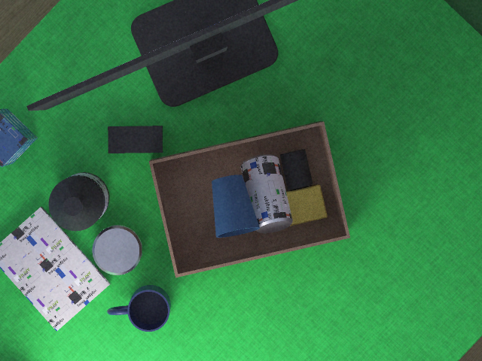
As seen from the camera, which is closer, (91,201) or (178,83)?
(91,201)

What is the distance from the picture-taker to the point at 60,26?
149.64 inches

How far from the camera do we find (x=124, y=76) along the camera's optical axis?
12.484ft

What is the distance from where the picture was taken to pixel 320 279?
12.540 ft

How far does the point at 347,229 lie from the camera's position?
12.138ft

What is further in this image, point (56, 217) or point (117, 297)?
point (117, 297)

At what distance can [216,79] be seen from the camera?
12.459 ft

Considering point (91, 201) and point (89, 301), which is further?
point (89, 301)

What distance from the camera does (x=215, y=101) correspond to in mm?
3809

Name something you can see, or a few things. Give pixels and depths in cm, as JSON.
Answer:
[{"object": "cylinder", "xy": [296, 169], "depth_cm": 376.7}, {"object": "bottle", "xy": [78, 201], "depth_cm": 350.1}]

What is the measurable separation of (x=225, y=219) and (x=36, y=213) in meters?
0.348

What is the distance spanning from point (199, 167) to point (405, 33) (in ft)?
1.388

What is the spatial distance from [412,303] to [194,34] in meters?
0.768

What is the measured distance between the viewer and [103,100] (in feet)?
12.488

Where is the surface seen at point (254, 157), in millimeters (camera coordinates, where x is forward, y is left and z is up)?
(3736, -22, 39)

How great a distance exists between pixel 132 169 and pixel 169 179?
0.212ft

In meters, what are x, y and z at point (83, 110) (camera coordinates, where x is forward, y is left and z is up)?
(3.806, 0.270, 0.121)

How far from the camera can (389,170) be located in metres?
3.817
